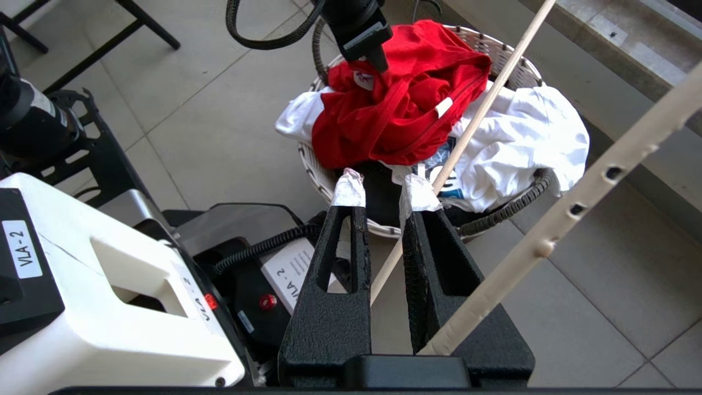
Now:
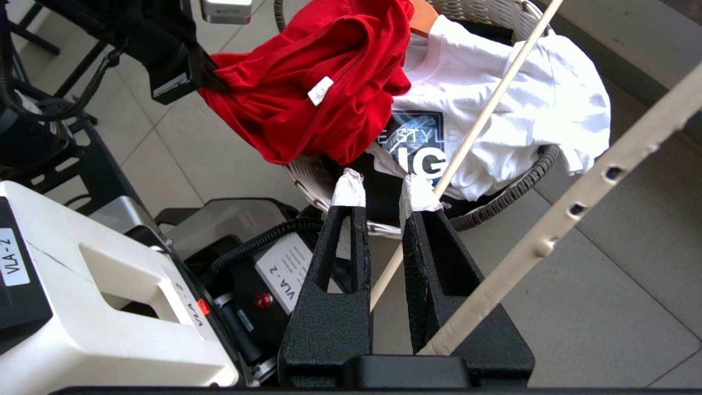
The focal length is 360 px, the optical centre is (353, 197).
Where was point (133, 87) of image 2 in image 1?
[127, 94]
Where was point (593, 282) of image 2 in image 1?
[558, 303]
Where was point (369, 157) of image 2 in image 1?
[389, 171]
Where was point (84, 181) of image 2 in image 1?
[93, 174]
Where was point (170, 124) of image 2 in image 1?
[163, 133]
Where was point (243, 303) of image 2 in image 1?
[246, 304]
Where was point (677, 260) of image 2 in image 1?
[624, 286]
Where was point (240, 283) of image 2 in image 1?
[243, 285]
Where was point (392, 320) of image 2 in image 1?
[377, 334]
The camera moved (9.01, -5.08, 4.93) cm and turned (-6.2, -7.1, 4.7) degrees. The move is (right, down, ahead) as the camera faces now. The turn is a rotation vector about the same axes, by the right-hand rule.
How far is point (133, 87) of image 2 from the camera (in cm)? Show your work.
Match in image 1: (127, 94)
Lens distortion: small
Corrected for the turn = (127, 94) rotated by (6.2, 7.1, -4.7) degrees = (170, 76)
Shift in x = 170 - 133 = 37 px
Pixels from centre = 170 - 353 = -183 px
Depth = (focal length * move right - pixels from centre * move ahead) / shift = (360 * 9.01 - (-183) * 4.93) / 37 = (3243.6 - (-902.19)) / 37 = 4145.79 / 37 = 112.0 cm
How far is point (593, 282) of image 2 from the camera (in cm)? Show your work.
Match in image 1: (558, 303)
Lens distortion: small
Corrected for the turn = (558, 303) rotated by (6.2, 7.1, -4.7) degrees = (623, 249)
Shift in y = 249 - 282 = -33 px
Pixels from centre = 249 - 197 = 52 px
Depth = (focal length * move down - pixels from centre * move ahead) / shift = (360 * (-5.08) - 52 * 4.93) / (-33) = (-1828.8 - 256.36) / (-33) = -2085.16 / (-33) = 63.2 cm
